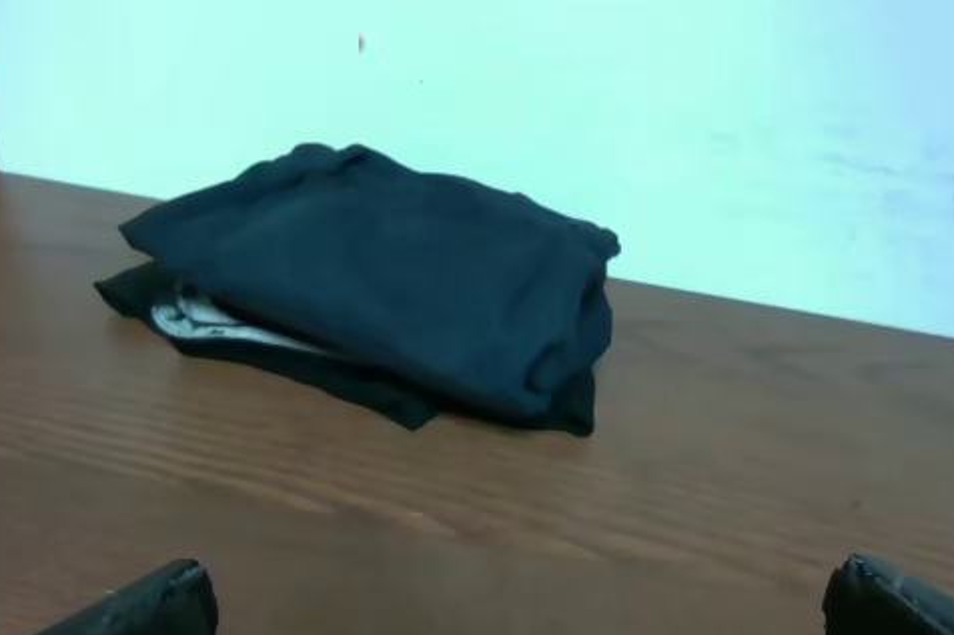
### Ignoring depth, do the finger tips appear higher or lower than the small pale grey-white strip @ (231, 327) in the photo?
lower

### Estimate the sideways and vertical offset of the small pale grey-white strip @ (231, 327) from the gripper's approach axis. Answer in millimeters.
left by 178 mm and down by 83 mm

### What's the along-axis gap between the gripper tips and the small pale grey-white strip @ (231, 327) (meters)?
0.291 m

